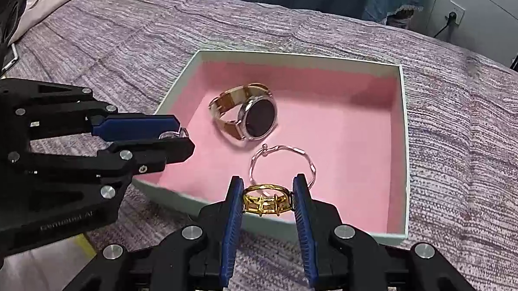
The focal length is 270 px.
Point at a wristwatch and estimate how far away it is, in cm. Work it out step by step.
Pixel: (257, 118)
Opposite edges: (217, 124), (275, 103)
Apparent span = √((275 − 217)² + (124 − 103)²) = 62 px
True span ≈ 5.4 cm
Depth = focal length × true span / apparent span = 270 × 5.4 / 62 = 23.5 cm
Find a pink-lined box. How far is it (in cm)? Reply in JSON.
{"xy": [343, 110], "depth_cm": 24.6}
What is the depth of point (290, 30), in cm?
34.9
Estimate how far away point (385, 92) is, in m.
0.231
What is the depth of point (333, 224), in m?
0.086
